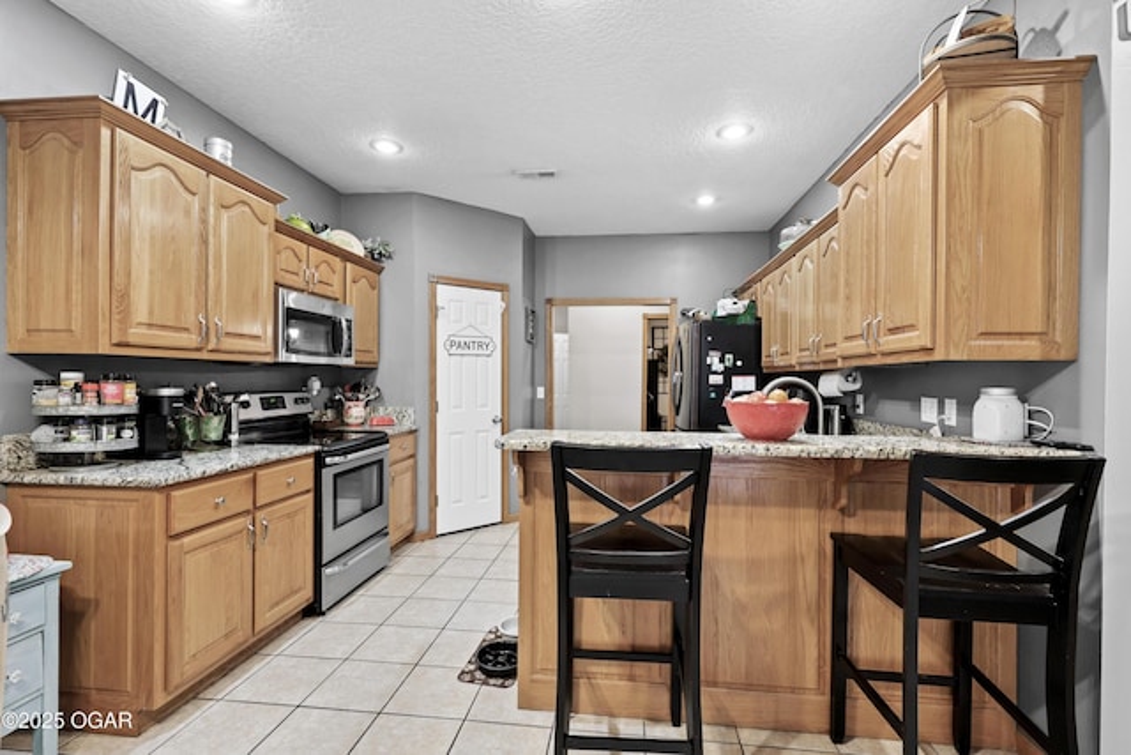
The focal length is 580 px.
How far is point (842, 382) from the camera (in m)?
3.433
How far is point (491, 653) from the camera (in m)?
2.465
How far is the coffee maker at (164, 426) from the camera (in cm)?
240.0
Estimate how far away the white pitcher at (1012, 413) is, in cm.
193.7
